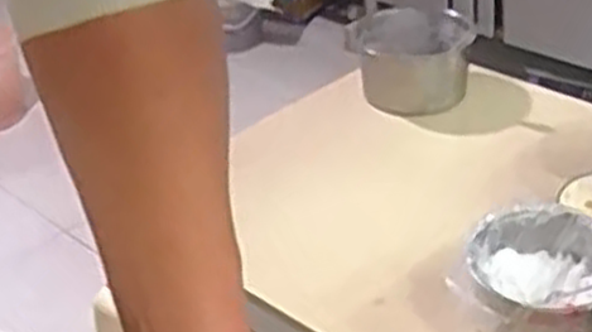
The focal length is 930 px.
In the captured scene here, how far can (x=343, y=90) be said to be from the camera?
115.6 centimetres

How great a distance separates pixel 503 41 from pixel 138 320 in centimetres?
188.8

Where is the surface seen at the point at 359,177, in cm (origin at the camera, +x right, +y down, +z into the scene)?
(7.3, 1.3, 108.2)

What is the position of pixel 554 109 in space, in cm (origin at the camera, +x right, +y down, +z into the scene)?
(30.6, -6.8, 108.3)

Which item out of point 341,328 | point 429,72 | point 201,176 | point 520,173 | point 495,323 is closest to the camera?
point 201,176

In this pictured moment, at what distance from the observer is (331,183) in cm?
110.2

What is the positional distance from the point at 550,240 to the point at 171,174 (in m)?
0.498

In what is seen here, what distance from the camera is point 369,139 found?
3.630ft

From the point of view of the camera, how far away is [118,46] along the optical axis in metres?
0.407

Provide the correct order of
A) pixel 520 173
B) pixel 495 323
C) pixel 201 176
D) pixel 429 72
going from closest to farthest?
pixel 201 176
pixel 495 323
pixel 520 173
pixel 429 72

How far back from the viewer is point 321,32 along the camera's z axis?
109.24 inches

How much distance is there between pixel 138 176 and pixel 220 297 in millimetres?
62

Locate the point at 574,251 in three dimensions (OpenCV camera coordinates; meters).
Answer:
(0.244, 0.075, 0.797)

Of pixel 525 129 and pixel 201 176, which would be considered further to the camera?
pixel 525 129

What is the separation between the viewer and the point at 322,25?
2790 millimetres

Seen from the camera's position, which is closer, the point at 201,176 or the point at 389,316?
the point at 201,176

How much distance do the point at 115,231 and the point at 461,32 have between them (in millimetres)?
777

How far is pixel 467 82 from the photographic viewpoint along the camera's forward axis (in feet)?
3.749

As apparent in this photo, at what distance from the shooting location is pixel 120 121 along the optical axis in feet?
1.330

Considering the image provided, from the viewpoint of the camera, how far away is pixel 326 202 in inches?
43.06

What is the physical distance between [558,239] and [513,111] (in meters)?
0.328

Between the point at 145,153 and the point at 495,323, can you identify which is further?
the point at 495,323

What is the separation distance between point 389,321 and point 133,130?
1.528ft
